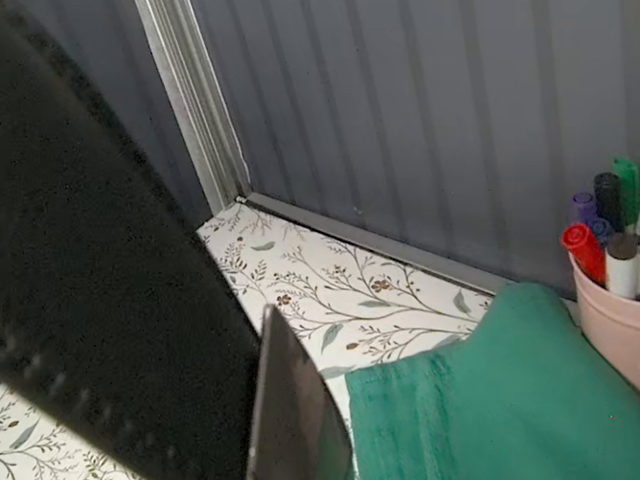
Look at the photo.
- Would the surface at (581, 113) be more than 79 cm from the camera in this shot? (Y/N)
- N
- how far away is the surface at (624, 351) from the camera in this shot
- 38.8 cm
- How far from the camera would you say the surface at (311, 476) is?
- 10.2 cm
